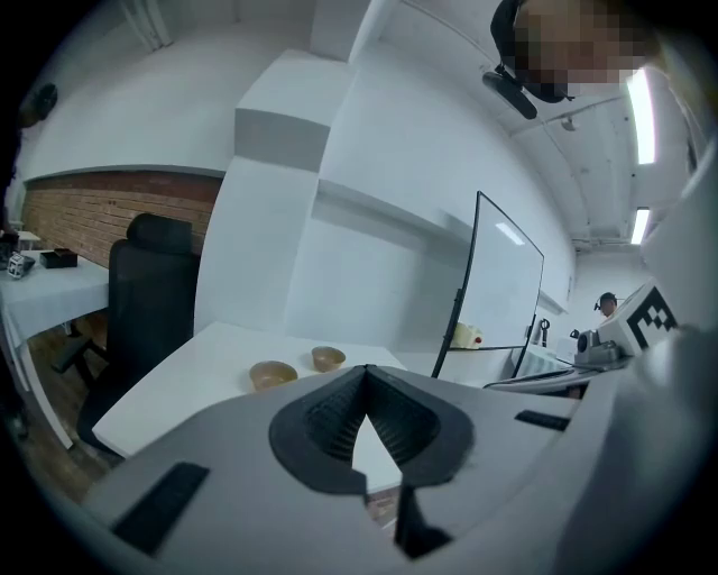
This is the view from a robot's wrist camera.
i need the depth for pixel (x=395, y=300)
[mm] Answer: Maybe 1015 mm.
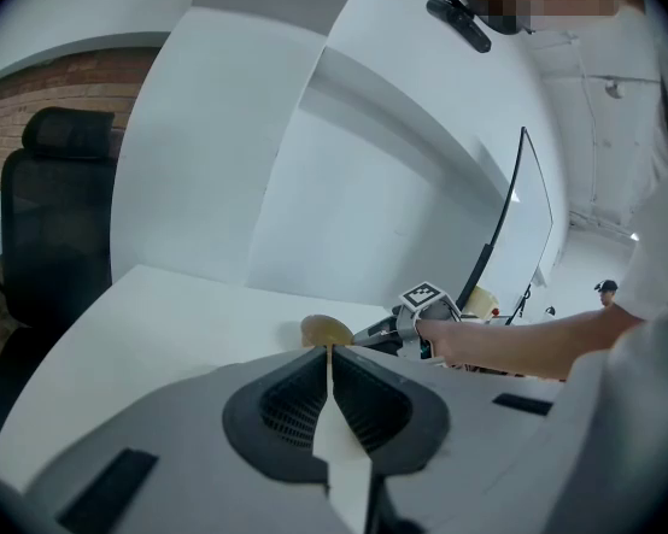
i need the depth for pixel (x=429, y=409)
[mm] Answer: Maybe 48 mm.
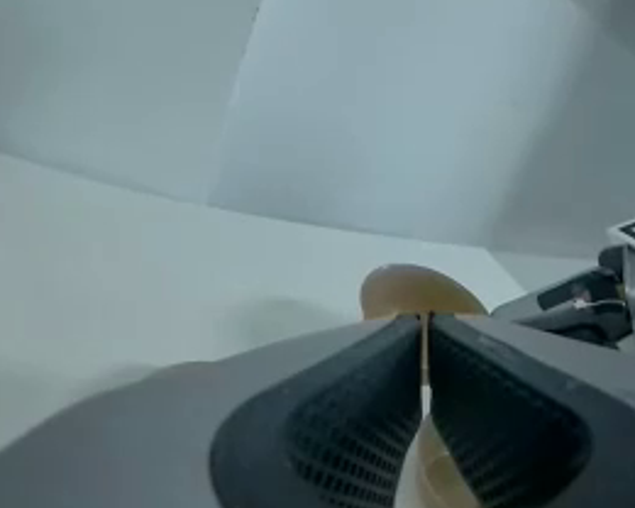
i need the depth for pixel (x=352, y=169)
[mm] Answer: Maybe 715 mm.
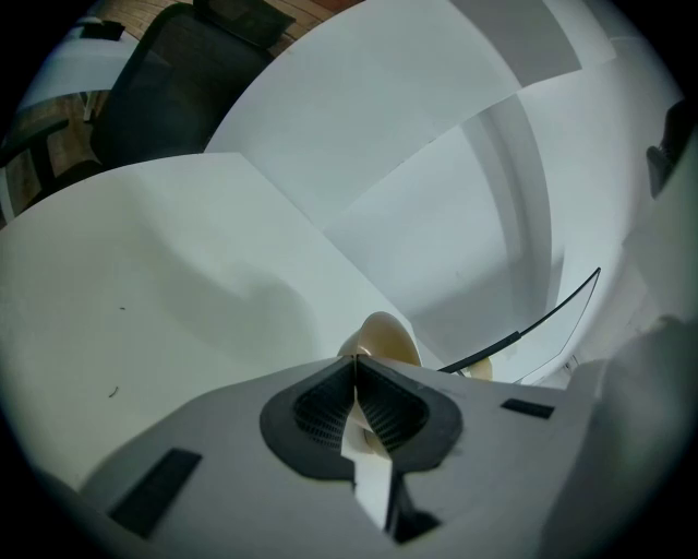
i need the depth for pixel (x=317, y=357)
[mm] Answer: Maybe 203 mm.
